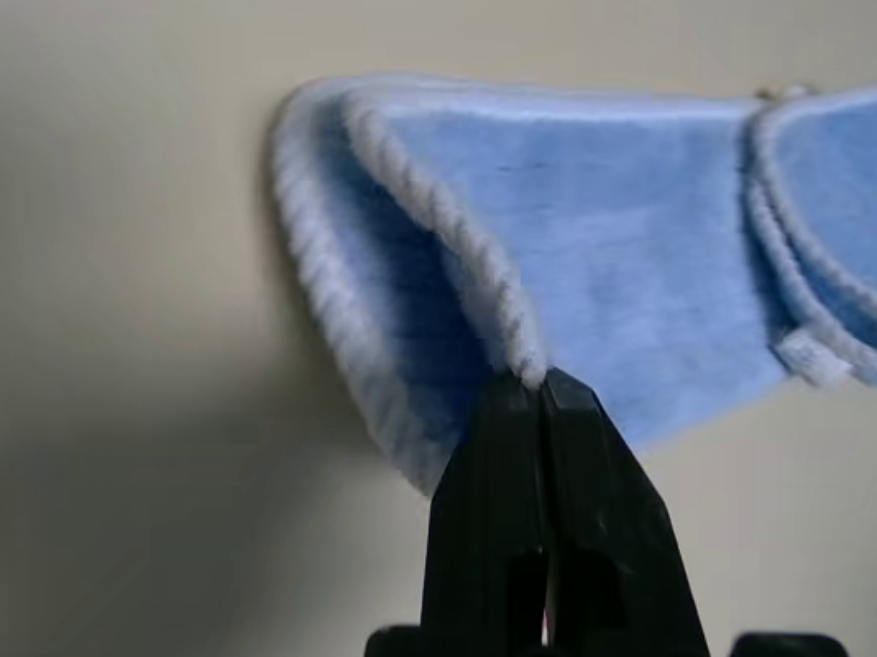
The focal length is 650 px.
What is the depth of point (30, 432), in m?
0.13
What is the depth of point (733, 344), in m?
0.21
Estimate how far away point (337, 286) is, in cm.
13.6
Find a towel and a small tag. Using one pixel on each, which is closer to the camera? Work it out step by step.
Towel: pixel (685, 253), depth ~ 19.5 cm
Small tag: pixel (802, 352), depth ~ 23.2 cm
Depths: 19.5 < 23.2
Closer to the camera: towel
